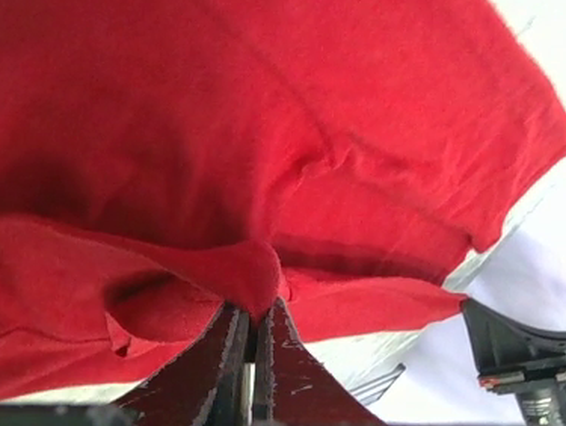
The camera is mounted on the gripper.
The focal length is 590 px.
What's the z-distance of point [251, 215] from the camera, in cm? Roughly is fine. Tell me briefly.
About 29cm.

Tell me the distance from the camera to point [234, 150]. Use cm. Roughly is fine. Tell me briefly.
25cm, roughly.

Kindly provide the distance between point [314, 272] and point [126, 171]. Use cm. Roughly is fine. Tell me briefly.
Estimated: 19cm.

Out of point [126, 171] and point [453, 396], which one is the farther away? Tell me briefly.
point [453, 396]

